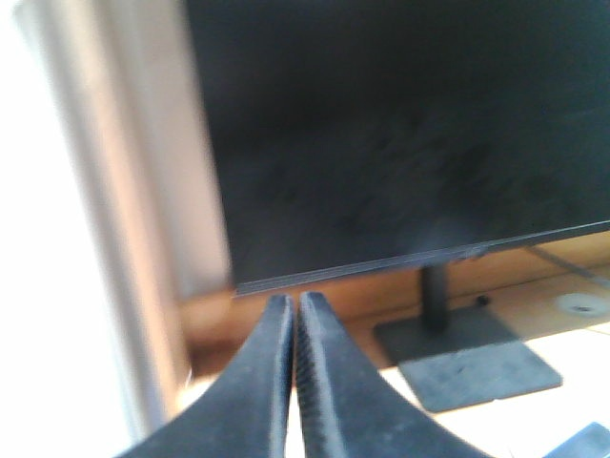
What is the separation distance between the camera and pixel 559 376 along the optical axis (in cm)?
54.3

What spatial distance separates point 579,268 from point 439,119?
47.0 cm

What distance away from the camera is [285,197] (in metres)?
0.474

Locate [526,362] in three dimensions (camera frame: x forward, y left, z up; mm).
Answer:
(570, -281, -181)

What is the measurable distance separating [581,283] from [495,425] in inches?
14.29

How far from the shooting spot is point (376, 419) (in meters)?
0.067

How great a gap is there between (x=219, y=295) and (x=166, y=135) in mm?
232

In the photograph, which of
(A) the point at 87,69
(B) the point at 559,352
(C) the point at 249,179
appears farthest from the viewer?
(B) the point at 559,352

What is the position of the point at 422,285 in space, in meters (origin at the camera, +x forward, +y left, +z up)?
(0.648, -0.179, -0.103)

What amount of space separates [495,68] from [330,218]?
22.2 centimetres

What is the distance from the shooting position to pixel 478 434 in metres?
0.482

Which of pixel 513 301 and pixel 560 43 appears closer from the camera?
pixel 560 43

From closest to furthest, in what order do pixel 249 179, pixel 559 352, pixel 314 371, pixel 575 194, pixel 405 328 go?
pixel 314 371, pixel 249 179, pixel 575 194, pixel 559 352, pixel 405 328

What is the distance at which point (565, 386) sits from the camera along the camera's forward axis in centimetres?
52.7

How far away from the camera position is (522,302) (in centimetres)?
70.7

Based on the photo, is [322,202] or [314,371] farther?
[322,202]

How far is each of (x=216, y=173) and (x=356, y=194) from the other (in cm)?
14.3

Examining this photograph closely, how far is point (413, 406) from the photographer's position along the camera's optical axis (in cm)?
7.2

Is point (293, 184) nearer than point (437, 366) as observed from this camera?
Yes

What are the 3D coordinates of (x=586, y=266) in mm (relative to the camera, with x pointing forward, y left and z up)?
(777, -481, -91)

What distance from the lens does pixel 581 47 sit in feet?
1.589

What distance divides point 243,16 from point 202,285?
38.7 centimetres

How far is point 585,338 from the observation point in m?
0.608
